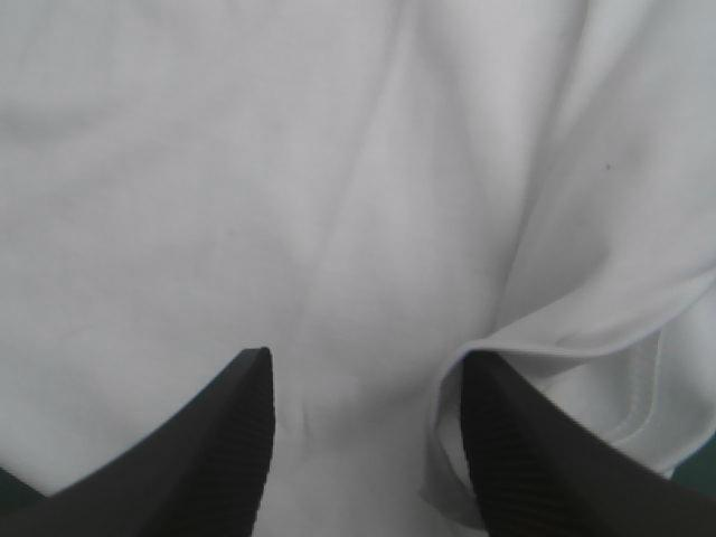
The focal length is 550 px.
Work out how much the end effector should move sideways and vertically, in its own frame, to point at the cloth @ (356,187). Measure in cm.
0.2 left, 2.5 up
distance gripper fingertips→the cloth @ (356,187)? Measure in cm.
8.3
